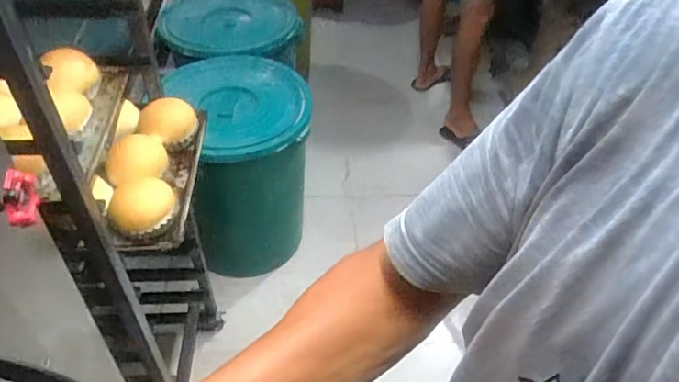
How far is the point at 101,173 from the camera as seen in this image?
2.737 feet

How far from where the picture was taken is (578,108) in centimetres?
25.3

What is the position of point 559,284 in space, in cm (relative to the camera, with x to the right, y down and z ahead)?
(9.8, 4.2, 24.5)

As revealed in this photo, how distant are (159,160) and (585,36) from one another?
29.48 inches

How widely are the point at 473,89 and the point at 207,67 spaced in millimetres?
1083

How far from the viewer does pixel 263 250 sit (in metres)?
1.63

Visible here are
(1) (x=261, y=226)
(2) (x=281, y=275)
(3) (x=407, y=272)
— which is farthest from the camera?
(2) (x=281, y=275)

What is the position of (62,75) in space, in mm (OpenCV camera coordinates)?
(-450, -187, 891)

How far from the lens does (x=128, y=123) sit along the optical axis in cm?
97.7

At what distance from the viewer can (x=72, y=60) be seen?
87.2 cm

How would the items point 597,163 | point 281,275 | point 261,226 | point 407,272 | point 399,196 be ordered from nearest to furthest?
1. point 597,163
2. point 407,272
3. point 261,226
4. point 281,275
5. point 399,196

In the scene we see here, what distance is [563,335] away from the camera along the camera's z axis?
0.814 feet

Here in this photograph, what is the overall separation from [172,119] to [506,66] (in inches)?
63.76

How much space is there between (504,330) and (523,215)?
6.0 cm

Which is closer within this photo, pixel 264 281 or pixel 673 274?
pixel 673 274

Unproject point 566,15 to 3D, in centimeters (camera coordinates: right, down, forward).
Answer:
(70.5, -54.5, 170.0)

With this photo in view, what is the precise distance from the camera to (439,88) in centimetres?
241.6

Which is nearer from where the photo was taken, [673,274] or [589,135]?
[673,274]

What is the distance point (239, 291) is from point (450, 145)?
1.03 metres

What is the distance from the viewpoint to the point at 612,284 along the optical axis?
0.23m

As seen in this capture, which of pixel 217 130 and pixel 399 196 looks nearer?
pixel 217 130

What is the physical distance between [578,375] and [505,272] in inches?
2.56

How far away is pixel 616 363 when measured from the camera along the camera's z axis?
0.22m
